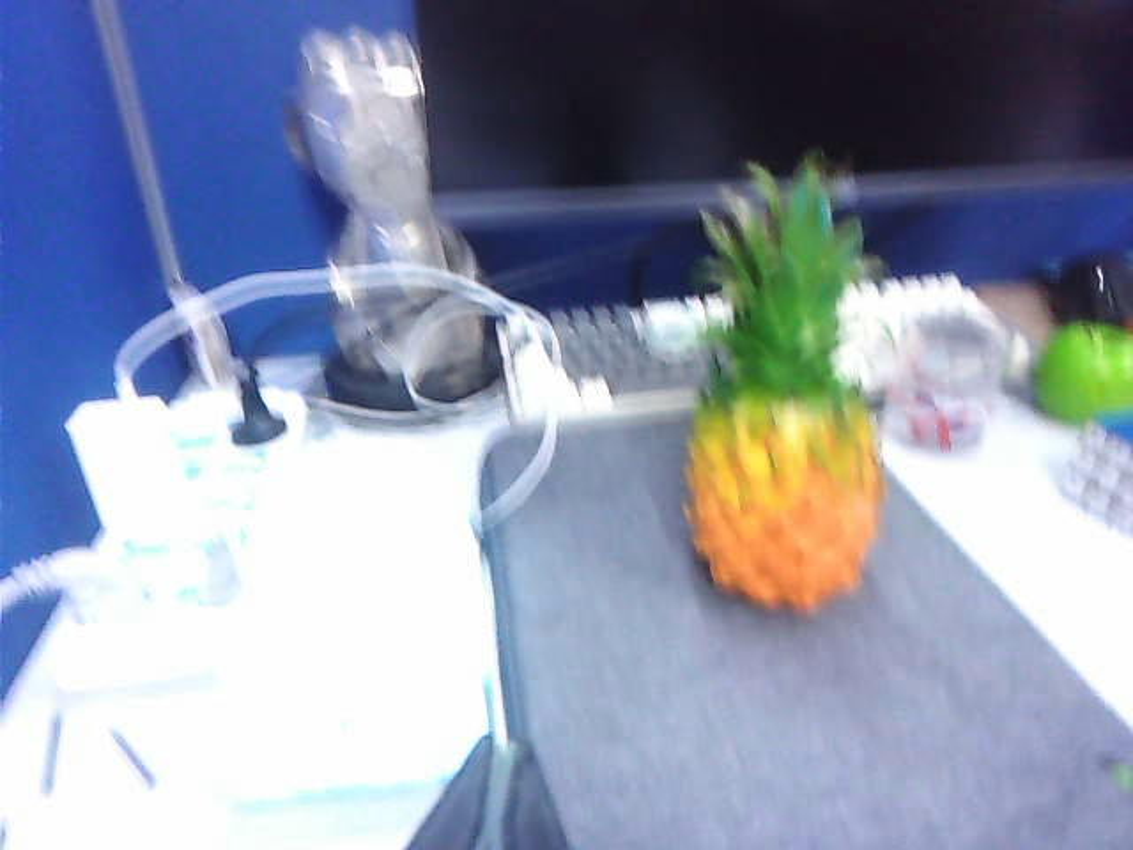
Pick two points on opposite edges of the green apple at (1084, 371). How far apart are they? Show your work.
Physical span ≈ 7.8 cm
Opposite edges: (1084, 323), (1084, 420)
Apparent span = 420 − 323 = 97 px
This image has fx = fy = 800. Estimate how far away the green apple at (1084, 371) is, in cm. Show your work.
Depth = focal length × physical span ÷ apparent span = 800 × 7.8 ÷ 97 = 64.3 cm
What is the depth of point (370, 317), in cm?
63.6
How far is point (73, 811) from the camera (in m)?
0.356
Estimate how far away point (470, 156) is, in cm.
54.9
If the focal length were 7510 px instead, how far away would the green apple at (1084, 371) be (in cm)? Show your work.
Depth = focal length × physical span ÷ apparent span = 7510 × 7.8 ÷ 97 = 603.9 cm
